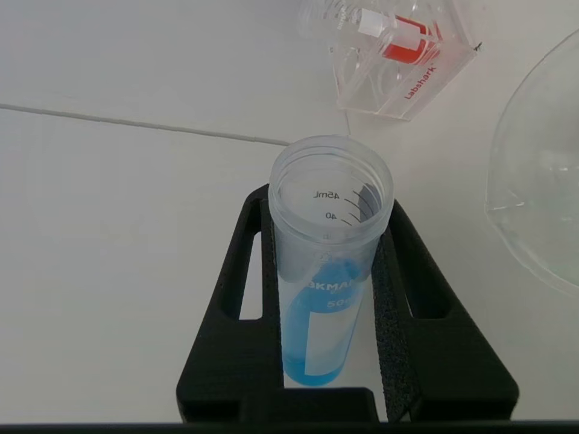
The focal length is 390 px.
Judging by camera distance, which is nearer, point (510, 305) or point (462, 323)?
point (462, 323)

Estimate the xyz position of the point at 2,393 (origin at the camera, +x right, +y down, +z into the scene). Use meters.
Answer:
(-0.191, 0.118, 0.258)

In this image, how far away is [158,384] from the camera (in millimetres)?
289

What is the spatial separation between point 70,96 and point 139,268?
16.9 cm

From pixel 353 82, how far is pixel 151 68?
210 mm

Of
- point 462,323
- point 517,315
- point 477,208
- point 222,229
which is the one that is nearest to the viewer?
point 462,323

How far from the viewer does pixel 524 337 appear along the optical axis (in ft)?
0.835

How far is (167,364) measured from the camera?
0.971ft

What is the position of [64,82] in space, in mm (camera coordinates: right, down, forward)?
(-202, -121, 347)

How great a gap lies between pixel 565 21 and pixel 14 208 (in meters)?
0.400

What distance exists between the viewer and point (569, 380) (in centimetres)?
22.6

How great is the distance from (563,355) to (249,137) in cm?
31.3

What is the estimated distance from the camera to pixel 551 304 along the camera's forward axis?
239 millimetres

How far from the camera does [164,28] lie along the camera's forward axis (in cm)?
40.7

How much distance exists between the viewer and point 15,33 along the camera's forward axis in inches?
13.66

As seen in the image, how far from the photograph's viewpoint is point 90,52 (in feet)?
1.204

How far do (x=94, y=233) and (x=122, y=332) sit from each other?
0.271 ft

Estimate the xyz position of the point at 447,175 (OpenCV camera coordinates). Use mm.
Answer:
(136, -36, 335)

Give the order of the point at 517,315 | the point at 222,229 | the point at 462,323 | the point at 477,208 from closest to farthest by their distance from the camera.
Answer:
the point at 462,323 < the point at 517,315 < the point at 477,208 < the point at 222,229

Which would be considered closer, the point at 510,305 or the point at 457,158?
the point at 510,305

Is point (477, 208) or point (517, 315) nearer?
point (517, 315)

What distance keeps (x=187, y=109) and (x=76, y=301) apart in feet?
0.665

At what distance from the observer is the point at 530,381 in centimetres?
24.9
